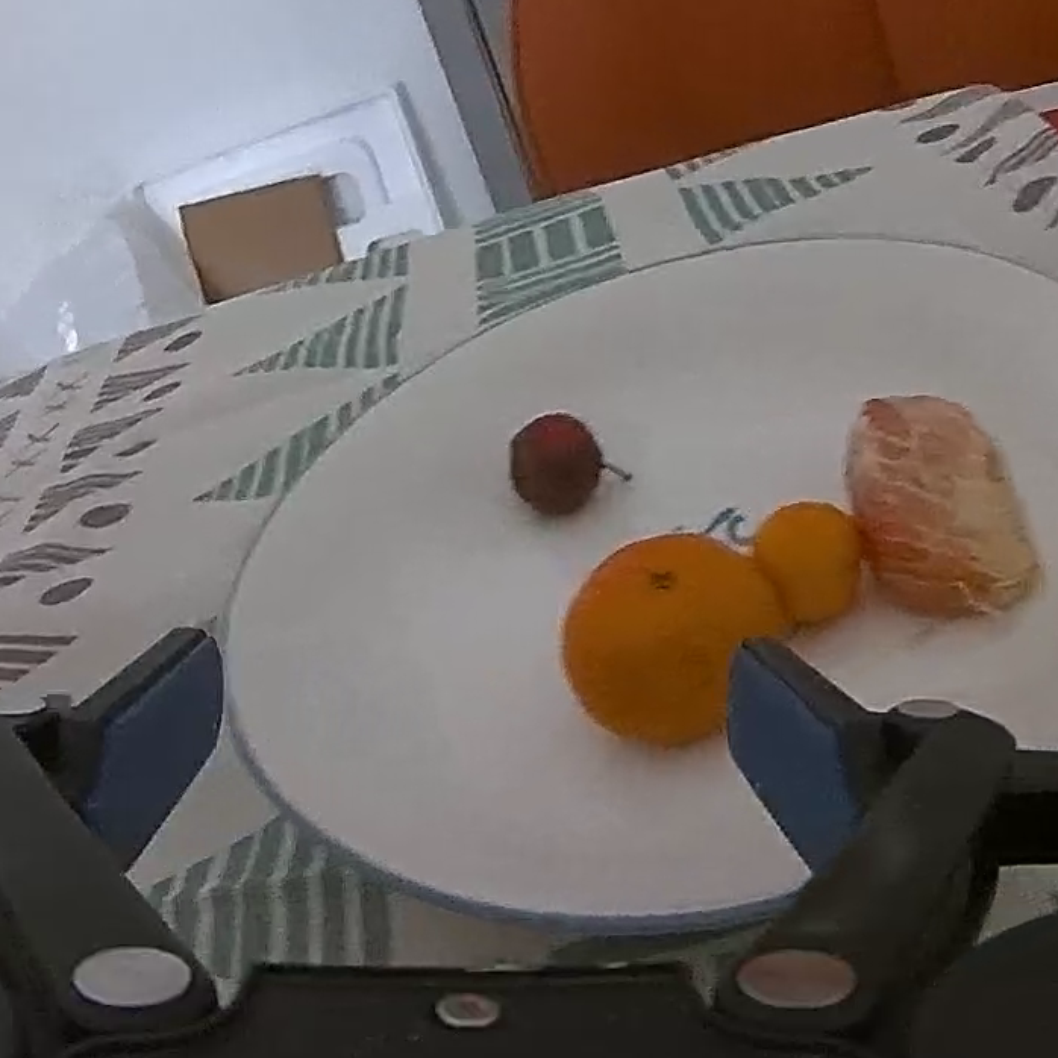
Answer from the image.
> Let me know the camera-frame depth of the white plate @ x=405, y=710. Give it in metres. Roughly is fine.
around 0.24 metres
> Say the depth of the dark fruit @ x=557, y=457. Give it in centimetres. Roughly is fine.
around 28 centimetres
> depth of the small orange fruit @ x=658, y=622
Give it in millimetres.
around 199 millimetres
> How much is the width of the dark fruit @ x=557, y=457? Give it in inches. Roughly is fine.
around 1 inch
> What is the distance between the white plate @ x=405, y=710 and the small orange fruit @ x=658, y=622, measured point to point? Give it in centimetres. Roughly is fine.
around 7 centimetres
